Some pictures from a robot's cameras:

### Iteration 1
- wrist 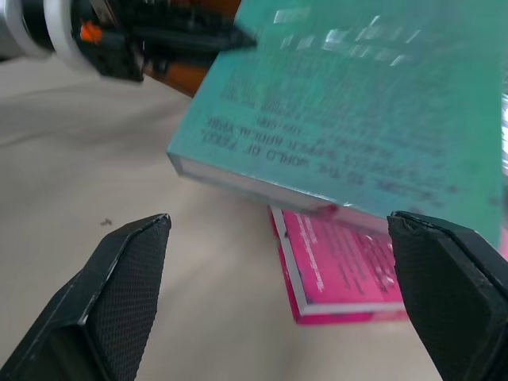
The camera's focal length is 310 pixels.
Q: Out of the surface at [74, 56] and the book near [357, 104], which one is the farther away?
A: It's the surface at [74, 56].
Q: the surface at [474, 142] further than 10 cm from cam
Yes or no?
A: yes
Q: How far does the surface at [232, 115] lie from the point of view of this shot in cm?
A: Depth: 16.7 cm.

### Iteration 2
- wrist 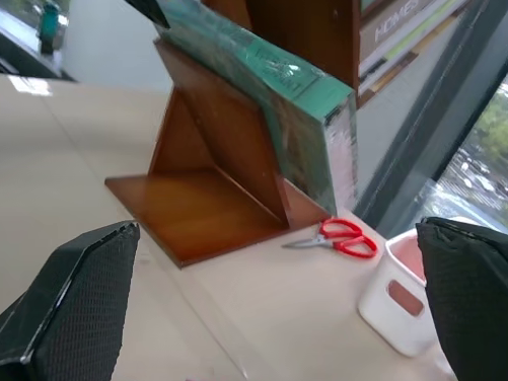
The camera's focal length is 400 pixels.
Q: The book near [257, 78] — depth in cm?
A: I'd estimate 32.1 cm.
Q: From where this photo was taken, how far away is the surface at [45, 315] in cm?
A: Looks like 6.1 cm.
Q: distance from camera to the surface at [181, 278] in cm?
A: I'd estimate 39.1 cm.
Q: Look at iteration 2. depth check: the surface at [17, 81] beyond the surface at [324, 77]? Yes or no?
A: yes
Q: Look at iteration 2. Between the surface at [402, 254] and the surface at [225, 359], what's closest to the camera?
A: the surface at [225, 359]
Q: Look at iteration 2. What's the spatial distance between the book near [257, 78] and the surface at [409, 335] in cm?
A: Roughly 30.1 cm.
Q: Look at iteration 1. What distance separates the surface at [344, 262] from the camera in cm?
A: Looks like 22.4 cm.
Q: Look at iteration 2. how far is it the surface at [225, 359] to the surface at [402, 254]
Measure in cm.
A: It's about 24.5 cm.
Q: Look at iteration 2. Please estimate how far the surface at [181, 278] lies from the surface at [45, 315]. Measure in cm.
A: About 33.9 cm.
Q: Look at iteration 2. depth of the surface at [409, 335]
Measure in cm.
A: About 41.5 cm.
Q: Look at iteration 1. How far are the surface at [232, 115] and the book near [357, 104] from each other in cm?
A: It's about 6.6 cm.
